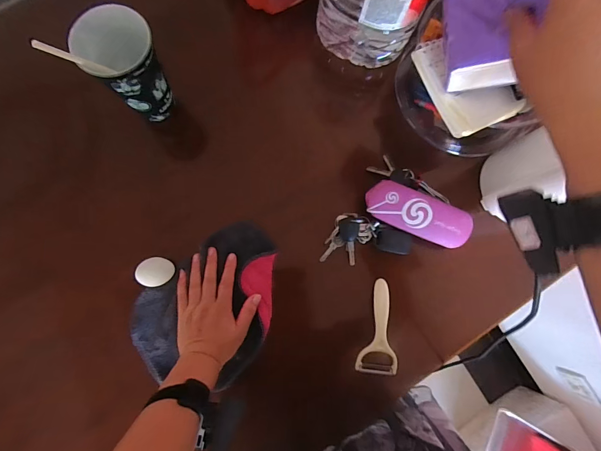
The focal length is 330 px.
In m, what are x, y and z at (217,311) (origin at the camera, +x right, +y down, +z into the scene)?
(-0.117, 0.120, 0.457)

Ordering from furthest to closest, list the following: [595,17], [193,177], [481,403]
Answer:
1. [481,403]
2. [193,177]
3. [595,17]

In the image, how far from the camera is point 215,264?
1.610 ft

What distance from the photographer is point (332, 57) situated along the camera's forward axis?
0.581 m

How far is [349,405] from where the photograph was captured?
0.533 meters

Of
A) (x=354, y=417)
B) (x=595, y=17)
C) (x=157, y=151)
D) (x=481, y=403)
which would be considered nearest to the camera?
(x=595, y=17)

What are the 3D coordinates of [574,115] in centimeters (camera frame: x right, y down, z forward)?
(19.6, -7.9, 24.0)

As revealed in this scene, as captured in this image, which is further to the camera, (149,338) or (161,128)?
(161,128)

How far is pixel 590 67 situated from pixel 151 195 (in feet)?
1.876

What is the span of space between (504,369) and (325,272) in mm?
778

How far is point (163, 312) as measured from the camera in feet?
1.578

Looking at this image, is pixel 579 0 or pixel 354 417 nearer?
pixel 579 0

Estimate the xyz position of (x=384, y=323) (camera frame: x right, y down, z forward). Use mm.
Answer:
(122, 143, 486)

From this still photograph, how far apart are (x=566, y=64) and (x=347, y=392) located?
1.665ft

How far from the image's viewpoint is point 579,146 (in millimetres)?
242

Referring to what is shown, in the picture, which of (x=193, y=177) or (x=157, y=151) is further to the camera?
(x=193, y=177)

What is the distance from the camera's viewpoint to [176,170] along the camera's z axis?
612 mm

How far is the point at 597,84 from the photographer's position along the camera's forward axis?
232mm

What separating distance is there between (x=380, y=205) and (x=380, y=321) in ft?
0.556

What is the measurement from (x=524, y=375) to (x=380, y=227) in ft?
3.339

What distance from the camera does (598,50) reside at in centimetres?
22.6

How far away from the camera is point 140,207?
1.818 feet

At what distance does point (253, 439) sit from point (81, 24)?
1.933 feet
